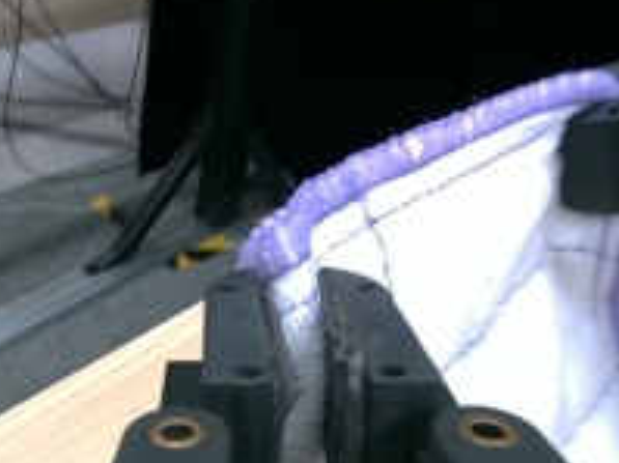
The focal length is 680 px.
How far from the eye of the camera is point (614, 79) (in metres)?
0.149

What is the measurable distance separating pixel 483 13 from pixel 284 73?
454mm

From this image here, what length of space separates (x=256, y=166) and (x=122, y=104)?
24.43 inches

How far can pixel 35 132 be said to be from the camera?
5.722 feet

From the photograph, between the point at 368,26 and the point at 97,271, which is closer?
the point at 368,26

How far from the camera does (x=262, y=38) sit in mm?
1362

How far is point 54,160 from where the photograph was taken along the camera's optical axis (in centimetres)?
166.0

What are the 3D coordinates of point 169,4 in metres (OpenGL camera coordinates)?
(-0.268, 0.429, -1.286)

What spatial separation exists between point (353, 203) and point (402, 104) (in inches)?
44.74

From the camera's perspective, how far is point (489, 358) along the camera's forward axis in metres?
0.131

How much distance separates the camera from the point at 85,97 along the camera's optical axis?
6.345ft

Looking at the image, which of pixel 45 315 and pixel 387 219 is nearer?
pixel 387 219

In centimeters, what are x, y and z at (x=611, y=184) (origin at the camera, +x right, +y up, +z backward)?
(5.9, 0.9, -14.2)

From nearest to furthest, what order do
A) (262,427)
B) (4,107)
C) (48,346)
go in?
(262,427)
(48,346)
(4,107)

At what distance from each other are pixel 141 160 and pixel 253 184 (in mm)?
273

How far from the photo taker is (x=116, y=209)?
60.89 inches

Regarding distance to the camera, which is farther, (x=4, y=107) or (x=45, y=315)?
(x=4, y=107)

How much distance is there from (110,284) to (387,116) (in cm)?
63.9

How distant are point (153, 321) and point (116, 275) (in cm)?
13.5

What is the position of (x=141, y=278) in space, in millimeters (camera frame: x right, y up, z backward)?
(-362, -100, -1419)

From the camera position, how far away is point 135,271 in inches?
55.29

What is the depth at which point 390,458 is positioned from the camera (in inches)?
2.88

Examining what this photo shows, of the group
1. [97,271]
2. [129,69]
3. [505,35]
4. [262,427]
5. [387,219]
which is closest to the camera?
[262,427]
